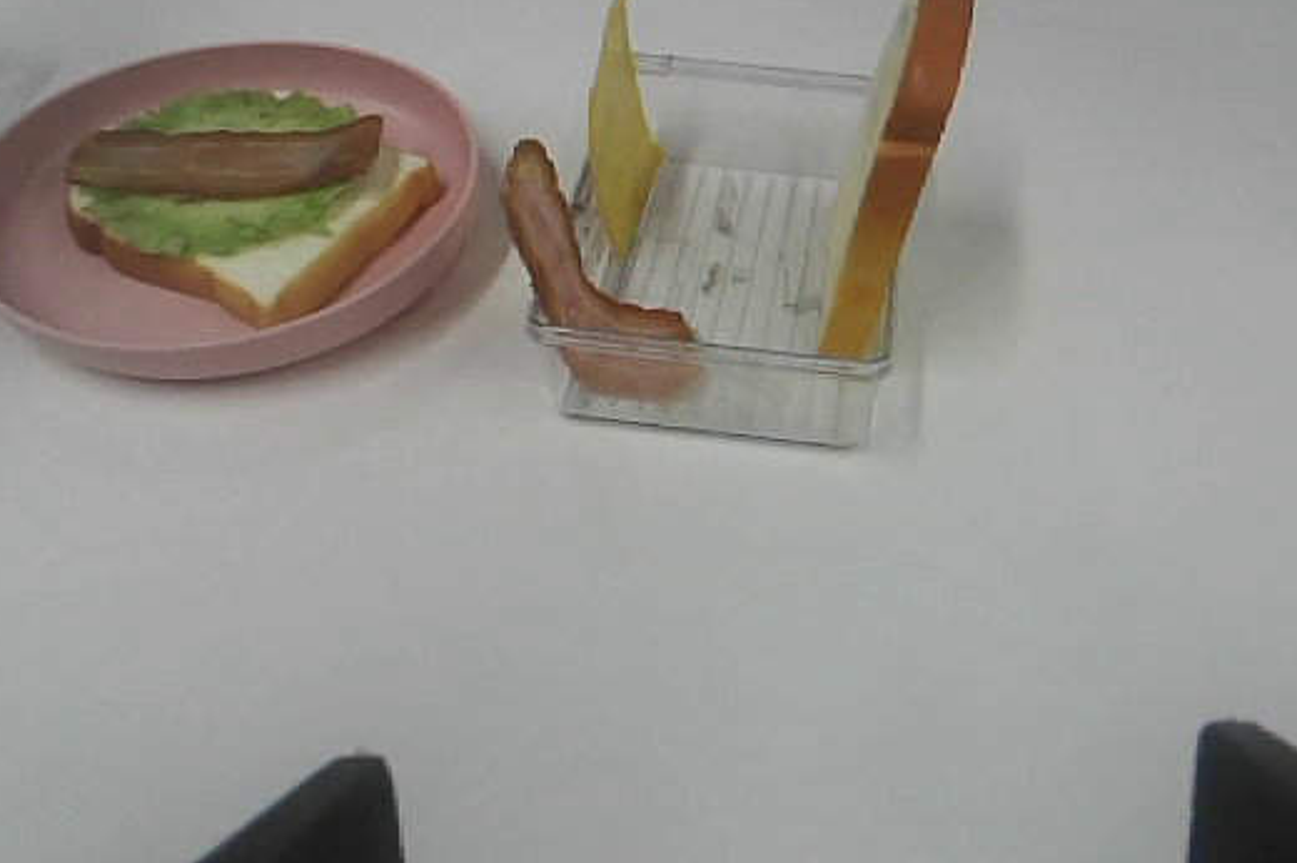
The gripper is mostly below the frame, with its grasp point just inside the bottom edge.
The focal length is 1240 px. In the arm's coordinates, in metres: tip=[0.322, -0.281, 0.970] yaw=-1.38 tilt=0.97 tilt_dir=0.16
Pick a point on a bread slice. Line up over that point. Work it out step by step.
Bread slice: pixel (919, 66)
Where the gripper would land: below the picture
Error right in the picture ≈ 0.059 m
Error up in the picture ≈ 0.312 m
Picture right, in the arm's axes = (cos(yaw), sin(yaw)) = (cos(-1.38), sin(-1.38)) = (0.190, -0.982)
Picture up, in the arm's axes = (-sin(yaw), cos(yaw)) = (0.982, 0.190)
Move = error right × picture right + error up × picture up = 0.059 × (0.190, -0.982) + 0.312 × (0.982, 0.190) = (0.318, 0.001) m
Goal = tip + move = (0.322, -0.281) + (0.318, 0.001) = (0.640, -0.280) m
Distance to move = √(0.318² + 0.001²) = 0.318 m
Lined up before the move (within 0.02 m)? 0.318 ≥ 0.02, so no
